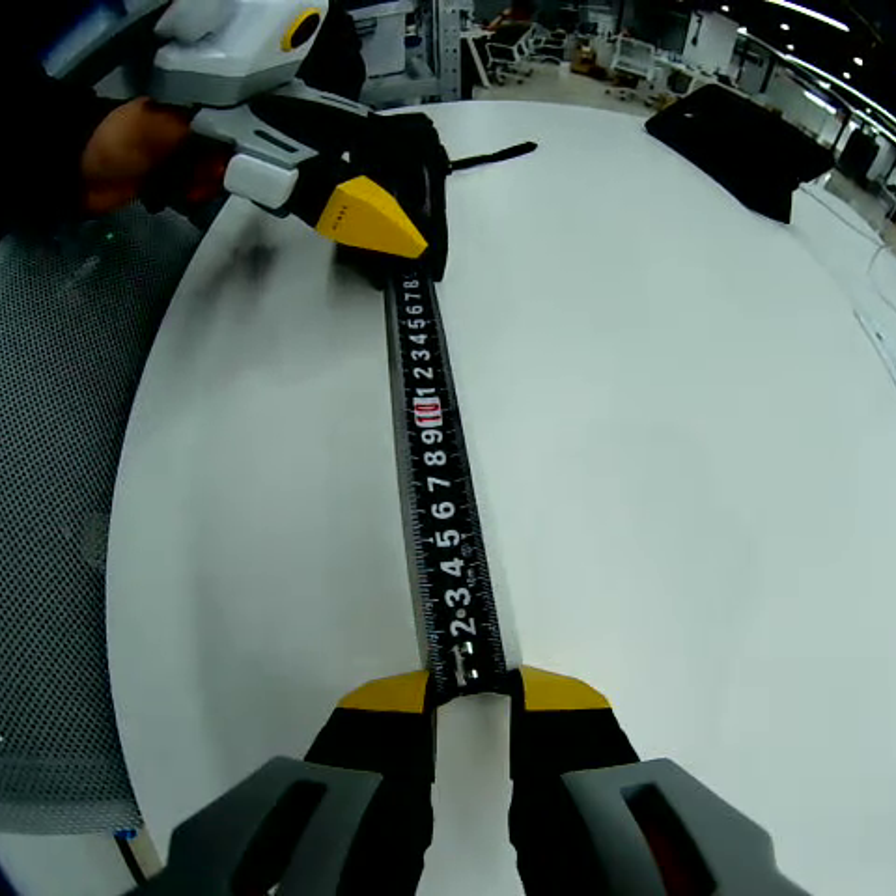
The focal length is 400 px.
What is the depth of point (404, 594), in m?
0.13
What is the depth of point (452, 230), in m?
0.20
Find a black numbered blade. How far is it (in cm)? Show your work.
Position in the image: (447, 555)
Opposite edges: (402, 490), (470, 478)
Span in pixels = √((470 - 402)² + (490 - 478)²) = 69 px
Real span ≈ 2.2 cm
Distance from the camera = focal length × real span / span in pixels = 400 × 2.2 / 69 = 12.8 cm
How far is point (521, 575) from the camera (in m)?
0.14
